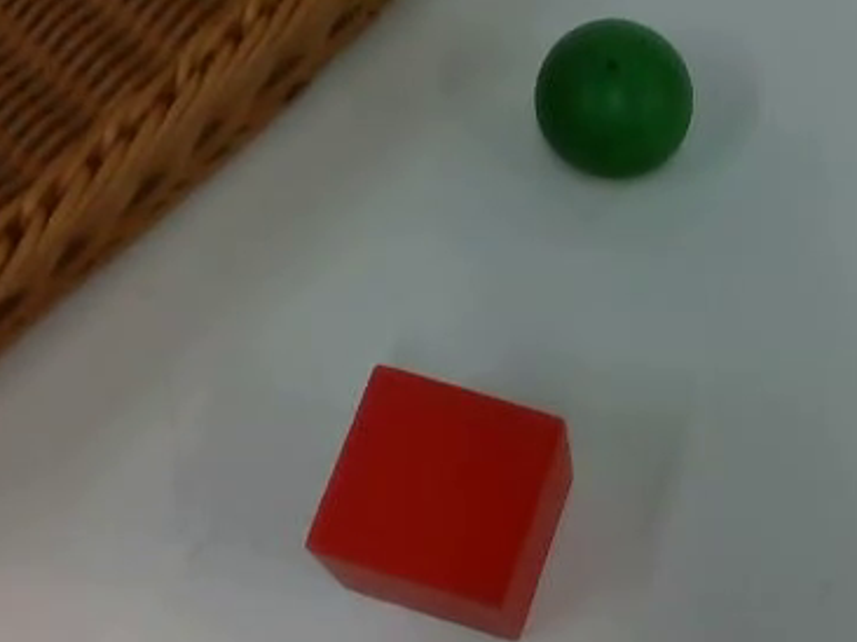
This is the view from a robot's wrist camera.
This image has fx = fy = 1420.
(1) Suppose a gust pushed the green ball rightward in the camera's view. Would that bring it nearer to the red cube located at <441, 500> side to side?
Solution: no
(2) Tracing a straight line with your finger from the red cube located at <441, 500> toward the green ball, do you move left or right?
Solution: right
